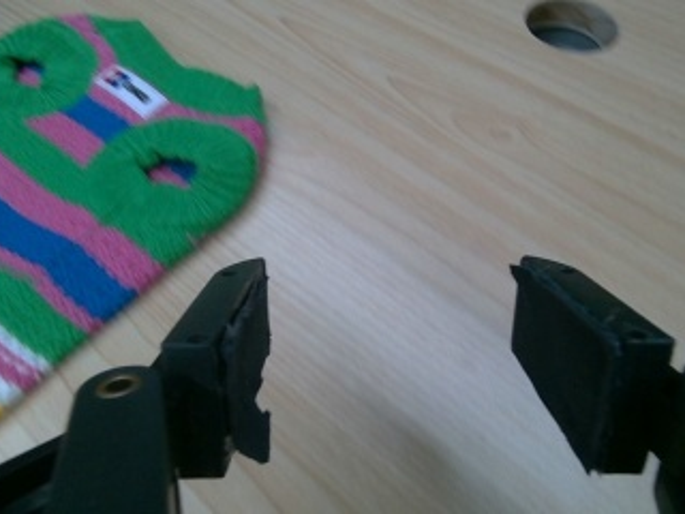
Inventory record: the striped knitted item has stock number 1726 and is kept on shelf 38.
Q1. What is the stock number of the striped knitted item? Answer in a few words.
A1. Stock number 1726.

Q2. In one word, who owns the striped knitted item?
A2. Unknown.

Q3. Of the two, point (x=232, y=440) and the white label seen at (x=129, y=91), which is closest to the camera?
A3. point (x=232, y=440)

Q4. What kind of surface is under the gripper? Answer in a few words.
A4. A light wood-grain tabletop.

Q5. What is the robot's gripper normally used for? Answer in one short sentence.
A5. It is used to grasp and hold objects.

